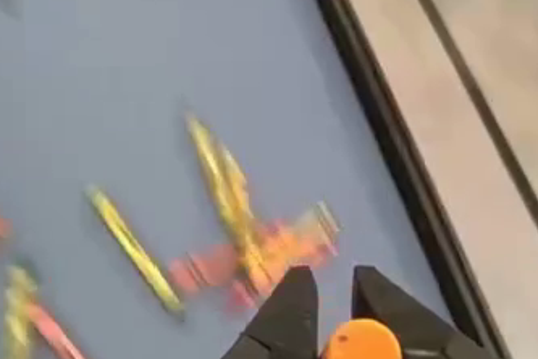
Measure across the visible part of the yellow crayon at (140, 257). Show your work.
True span: about 9.5 cm
Endpoints: (89, 187), (182, 316)
Apparent span = sqrt((182 - 89)^2 + (316 - 187)^2) = 159 px
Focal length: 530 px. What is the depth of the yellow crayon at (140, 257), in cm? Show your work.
Depth = focal length * true span / apparent span = 530 * 9.5 / 159 = 31.7 cm
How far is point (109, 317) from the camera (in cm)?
29.0
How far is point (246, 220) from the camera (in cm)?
34.3
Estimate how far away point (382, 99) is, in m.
0.419
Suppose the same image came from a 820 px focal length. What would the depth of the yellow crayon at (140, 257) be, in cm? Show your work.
Depth = focal length * true span / apparent span = 820 * 9.5 / 159 = 49.0 cm
